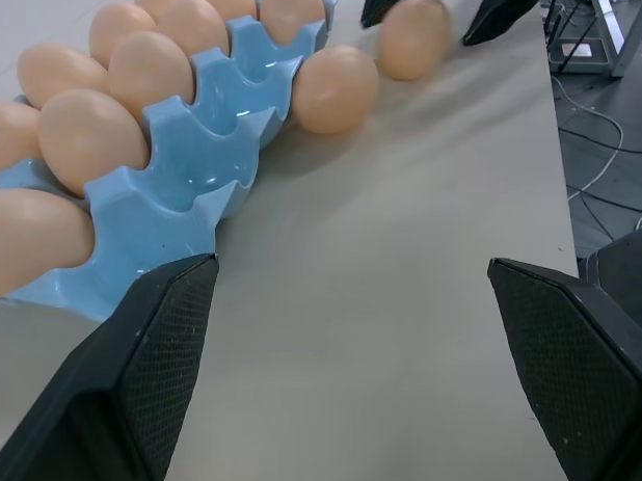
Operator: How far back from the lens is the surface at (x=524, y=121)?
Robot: About 20.9 cm from the camera.
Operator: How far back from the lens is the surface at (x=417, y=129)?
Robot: About 21.8 cm from the camera.
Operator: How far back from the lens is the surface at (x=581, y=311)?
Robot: About 6.8 cm from the camera.
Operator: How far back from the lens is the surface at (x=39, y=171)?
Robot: About 16.3 cm from the camera.
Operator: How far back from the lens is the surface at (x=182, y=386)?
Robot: About 7.6 cm from the camera.
